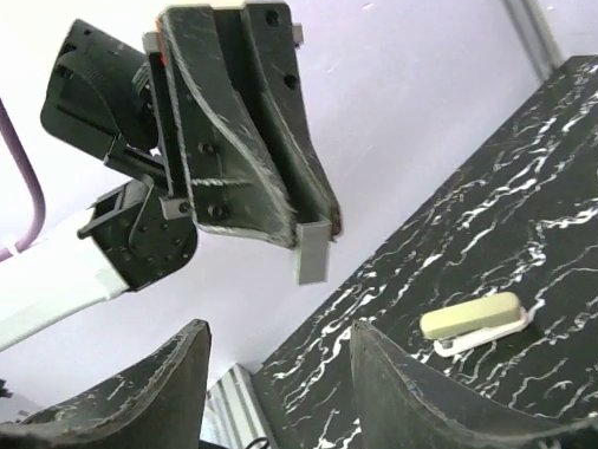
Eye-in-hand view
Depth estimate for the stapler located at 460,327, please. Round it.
About 50 cm
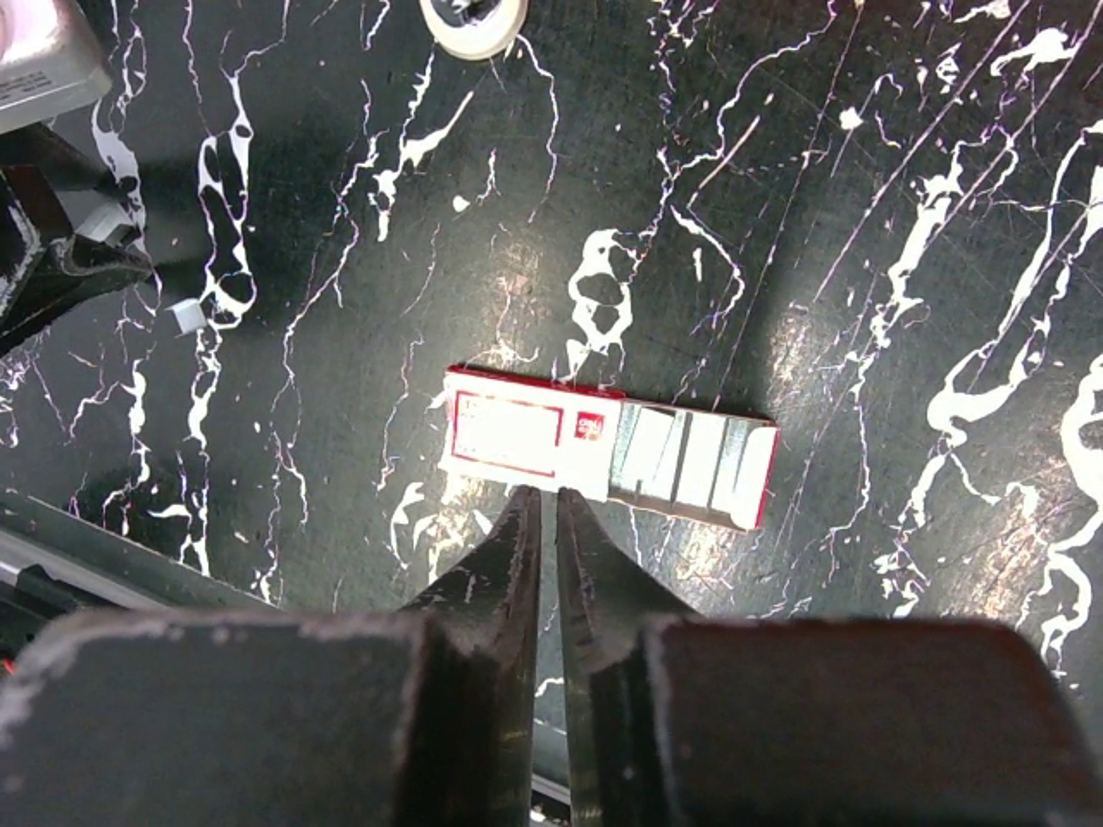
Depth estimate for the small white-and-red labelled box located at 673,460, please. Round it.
About 24 cm
